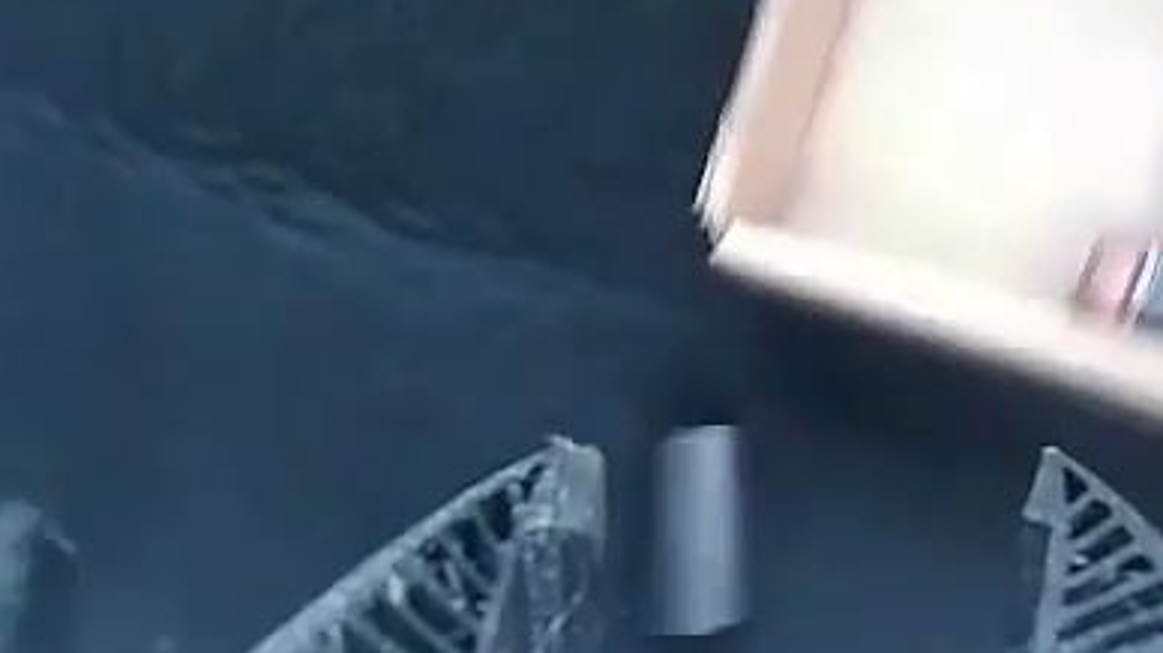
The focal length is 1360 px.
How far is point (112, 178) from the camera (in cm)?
30.8
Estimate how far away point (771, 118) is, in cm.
24.1
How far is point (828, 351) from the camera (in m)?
0.265
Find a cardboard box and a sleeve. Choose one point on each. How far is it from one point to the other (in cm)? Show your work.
Cardboard box: at (795, 28), depth ≈ 24.1 cm
Sleeve: at (699, 531), depth ≈ 24.8 cm
Offset across the image ≈ 9.2 cm
Depth offset = 24.8 - 24.1 = 0.7 cm
Distance = √(offset across the image² + depth offset²) = √(9.2² + 0.7²) = 9.2 cm
